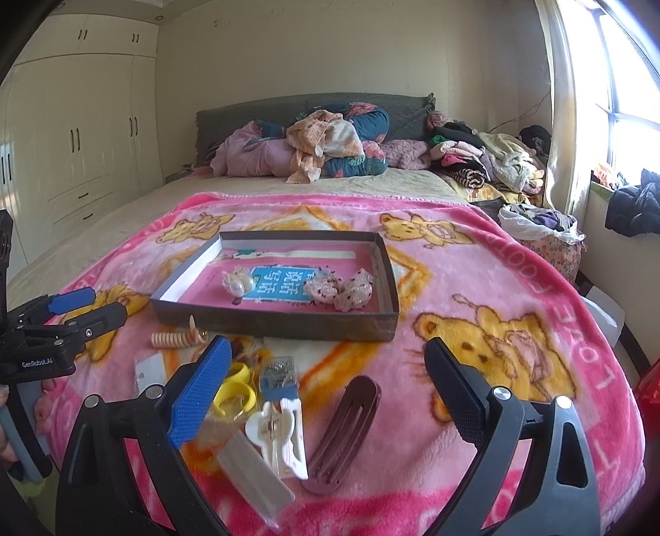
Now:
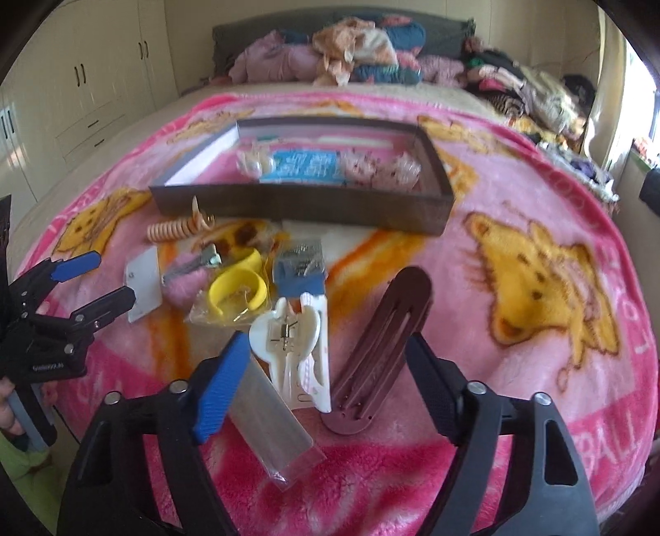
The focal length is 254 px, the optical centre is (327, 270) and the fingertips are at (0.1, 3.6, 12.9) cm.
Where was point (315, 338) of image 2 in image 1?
[292, 429]
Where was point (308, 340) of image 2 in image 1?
[287, 431]
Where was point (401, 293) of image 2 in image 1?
[354, 396]
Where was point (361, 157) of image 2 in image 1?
[325, 280]
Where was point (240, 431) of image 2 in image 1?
[242, 494]
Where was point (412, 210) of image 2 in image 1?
[366, 325]
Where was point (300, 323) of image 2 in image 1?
[281, 420]
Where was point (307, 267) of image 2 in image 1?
[283, 380]
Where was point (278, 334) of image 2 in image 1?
[266, 427]
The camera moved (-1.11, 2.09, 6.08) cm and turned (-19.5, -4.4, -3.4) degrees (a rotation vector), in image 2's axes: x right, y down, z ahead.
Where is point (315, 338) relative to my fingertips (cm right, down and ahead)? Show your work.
In image 1: (292, 429)
Lens distortion: too large to triangulate
Depth by eye ≈ 11.6 cm
Right of the camera = (x - centre x) * depth / focal length = (315 - 327) * 11.6 / 254 = -0.5 cm
Down from the camera = (y - centre y) * depth / focal length = (338 - 270) * 11.6 / 254 = 3.1 cm
Offset = (right, down, depth) - fingertips = (-0.5, 3.1, 11.6) - (0.1, 3.6, 12.9) = (-0.6, -0.5, -1.3) cm
Would closing now pinch that exact spot? yes
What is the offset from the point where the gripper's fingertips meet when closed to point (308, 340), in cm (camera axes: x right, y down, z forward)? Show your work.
In image 1: (287, 431)
Lens distortion: too large to triangulate
Depth by eye ≈ 11.7 cm
Right of the camera = (x - centre x) * depth / focal length = (308 - 327) * 11.7 / 254 = -0.9 cm
Down from the camera = (y - centre y) * depth / focal length = (340 - 270) * 11.7 / 254 = 3.2 cm
Offset = (right, down, depth) - fingertips = (-0.9, 3.2, 11.7) - (0.1, 3.6, 12.9) = (-1.0, -0.4, -1.2) cm
Would closing now pinch that exact spot? yes
